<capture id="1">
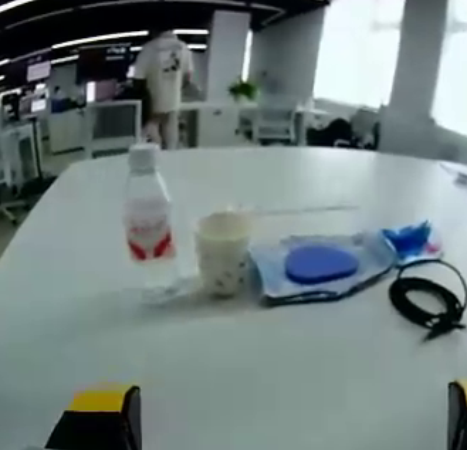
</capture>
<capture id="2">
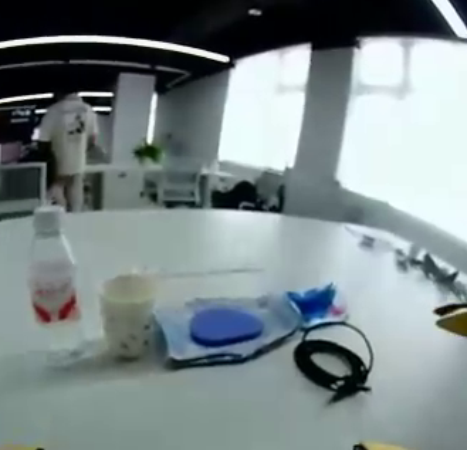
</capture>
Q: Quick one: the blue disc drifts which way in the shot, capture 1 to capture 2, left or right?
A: left
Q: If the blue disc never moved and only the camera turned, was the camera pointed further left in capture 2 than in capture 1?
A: no
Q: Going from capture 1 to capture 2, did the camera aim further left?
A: no
